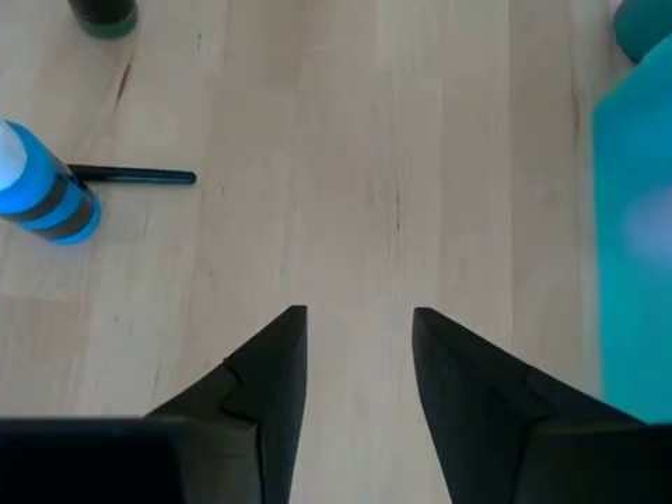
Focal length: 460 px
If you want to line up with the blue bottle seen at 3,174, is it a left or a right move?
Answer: left
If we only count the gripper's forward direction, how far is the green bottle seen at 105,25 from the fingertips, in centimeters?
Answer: 17.7cm
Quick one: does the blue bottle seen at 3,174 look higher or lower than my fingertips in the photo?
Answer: higher
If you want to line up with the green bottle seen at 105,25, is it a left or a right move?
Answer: left
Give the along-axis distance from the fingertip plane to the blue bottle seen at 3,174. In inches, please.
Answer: 2.2in
